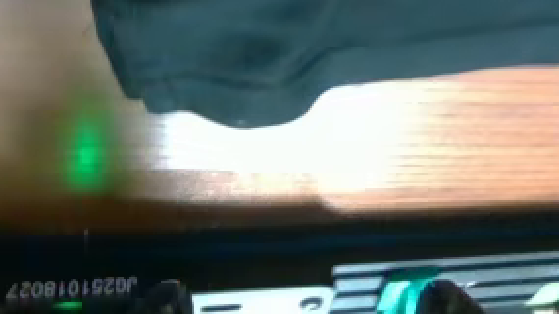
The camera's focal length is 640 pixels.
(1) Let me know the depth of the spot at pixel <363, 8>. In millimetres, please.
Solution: Looks like 167 millimetres.
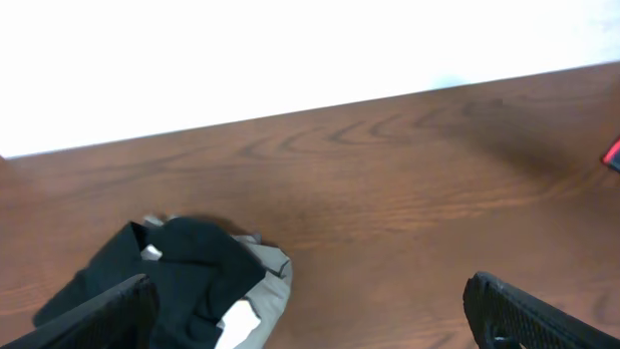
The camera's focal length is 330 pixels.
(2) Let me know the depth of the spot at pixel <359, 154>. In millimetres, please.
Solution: Looks like 705 millimetres.
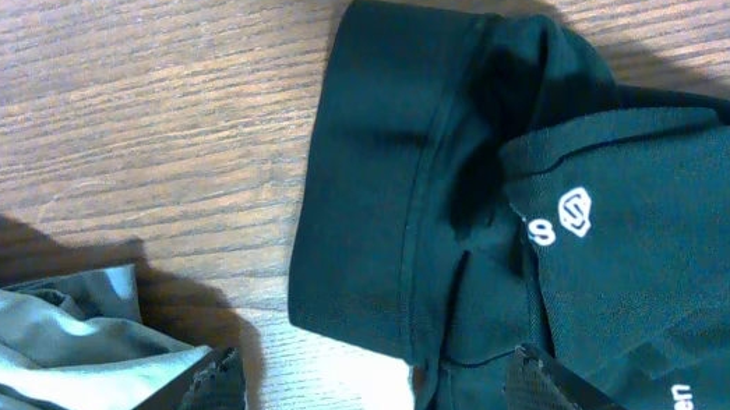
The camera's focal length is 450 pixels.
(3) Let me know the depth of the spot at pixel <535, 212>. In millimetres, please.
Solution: Looks like 181 millimetres.
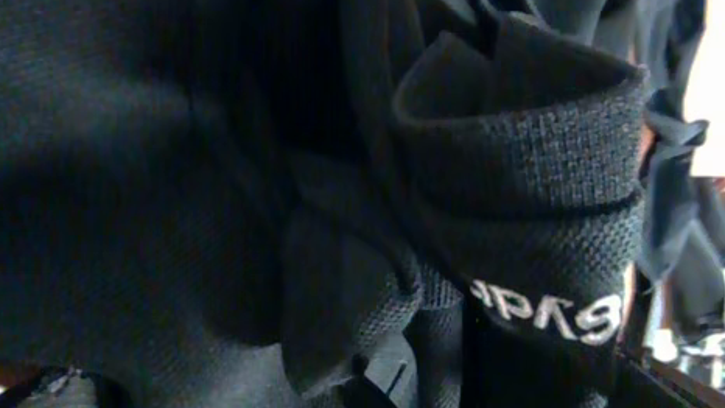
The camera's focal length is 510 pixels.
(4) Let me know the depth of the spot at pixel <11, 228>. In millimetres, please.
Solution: Looks like 84 millimetres.
